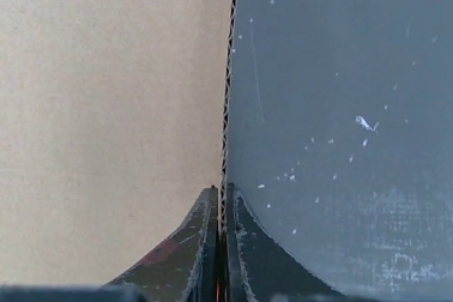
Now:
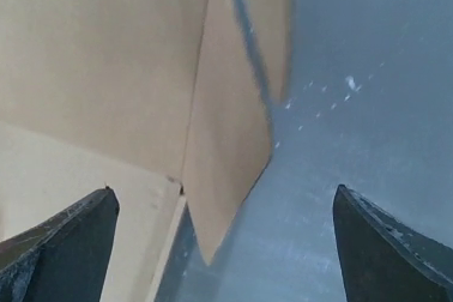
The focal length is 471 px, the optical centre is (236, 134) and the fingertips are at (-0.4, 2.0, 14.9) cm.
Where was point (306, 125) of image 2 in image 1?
[323, 194]
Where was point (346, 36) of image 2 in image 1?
[338, 67]
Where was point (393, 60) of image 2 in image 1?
[408, 78]
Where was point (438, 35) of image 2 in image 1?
out of view
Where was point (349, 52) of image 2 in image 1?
[348, 86]
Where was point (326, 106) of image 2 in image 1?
[342, 161]
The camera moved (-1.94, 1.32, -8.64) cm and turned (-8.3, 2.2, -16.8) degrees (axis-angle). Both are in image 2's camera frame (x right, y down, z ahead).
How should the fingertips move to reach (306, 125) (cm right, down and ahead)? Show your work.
In image 1: (323, 194)
Lens distortion: small
Corrected for the turn = (323, 194) rotated by (8.3, -2.2, 16.8) degrees = (293, 146)
Shift in y = 146 − 125 = 21 px
Pixels from centre = 146 − 134 = 12 px
Depth = (focal length × move down − pixels from centre × move ahead) / shift = (471 × 1.32 − 12 × (-8.64)) / 21 = (621.72 − (-103.68)) / 21 = 725.4 / 21 = 34.5 cm
Right of the camera = (x − centre x) × depth / focal length = (306 − 236) × 34.5 / 471 = 5.1 cm
Down from the camera = (y − centre y) × depth / focal length = (125 − 134) × 34.5 / 471 = -0.7 cm
From the fingertips = (right, down, depth) − fingertips = (5.1, -0.7, 34.5) − (-0.4, 2.0, 14.9) = (5.5, -2.7, 19.6) cm
Between the fingers? no
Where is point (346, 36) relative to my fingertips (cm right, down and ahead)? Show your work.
In image 1: (338, 67)
Lens distortion: small
Corrected for the turn = (338, 67) rotated by (8.3, -2.2, 16.8) degrees = (347, 28)
Shift in y = 28 − 36 = -8 px, too small to triangulate
Depth by eye ≈ 34.3 cm
Right of the camera = (x − centre x) × depth / focal length = (346 − 236) × 34.3 / 471 = 8.0 cm
Down from the camera = (y − centre y) × depth / focal length = (36 − 134) × 34.3 / 471 = -7.1 cm
From the fingertips = (right, down, depth) − fingertips = (8.0, -7.1, 34.3) − (-0.4, 2.0, 14.9) = (8.4, -9.1, 19.4) cm
Between the fingers? no
